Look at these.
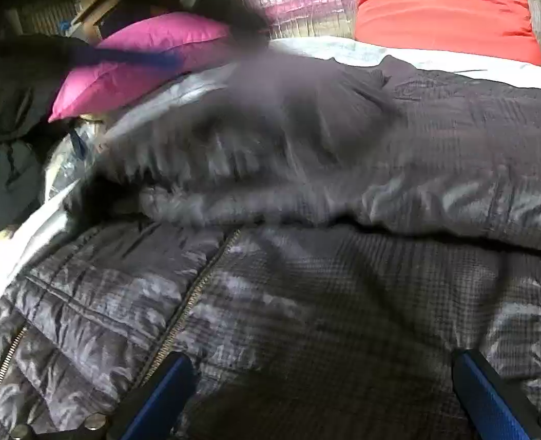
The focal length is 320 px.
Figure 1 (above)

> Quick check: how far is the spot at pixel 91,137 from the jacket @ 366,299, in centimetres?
I get 71.9 cm.
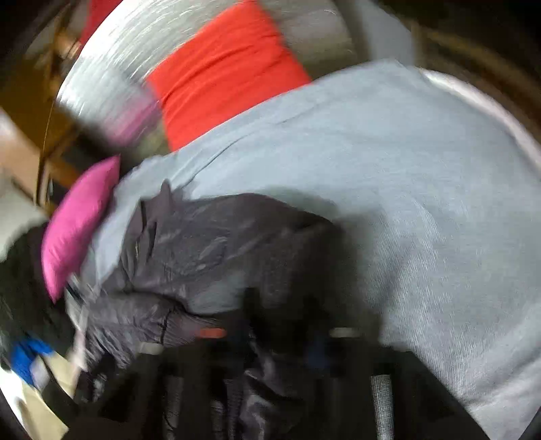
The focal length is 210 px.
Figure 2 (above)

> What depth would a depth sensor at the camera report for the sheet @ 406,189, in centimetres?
Depth: 15.6 cm.
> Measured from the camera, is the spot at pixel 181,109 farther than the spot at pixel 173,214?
Yes
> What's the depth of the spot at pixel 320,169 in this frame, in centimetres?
About 21.5 cm from the camera.
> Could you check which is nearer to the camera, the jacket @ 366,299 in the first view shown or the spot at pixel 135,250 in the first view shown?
The jacket @ 366,299 in the first view shown sits closer.
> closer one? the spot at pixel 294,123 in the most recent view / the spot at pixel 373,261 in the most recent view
Going with the spot at pixel 373,261 in the most recent view.
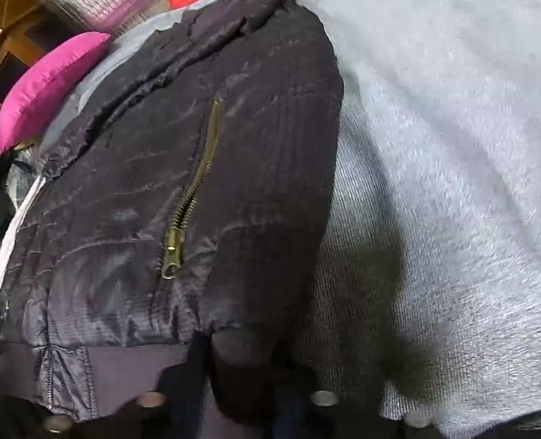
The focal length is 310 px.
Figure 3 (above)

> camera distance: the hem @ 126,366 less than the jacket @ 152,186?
Yes
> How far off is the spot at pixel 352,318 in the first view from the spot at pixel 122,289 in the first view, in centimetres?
I get 13.6 cm.
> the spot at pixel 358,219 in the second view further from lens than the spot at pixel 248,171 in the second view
No
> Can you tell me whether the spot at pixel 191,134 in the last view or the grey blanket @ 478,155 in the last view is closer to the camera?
The grey blanket @ 478,155 in the last view, it seems.
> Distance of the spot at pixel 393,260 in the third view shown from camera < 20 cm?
Yes
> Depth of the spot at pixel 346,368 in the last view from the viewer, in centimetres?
Looks like 11.1 cm.
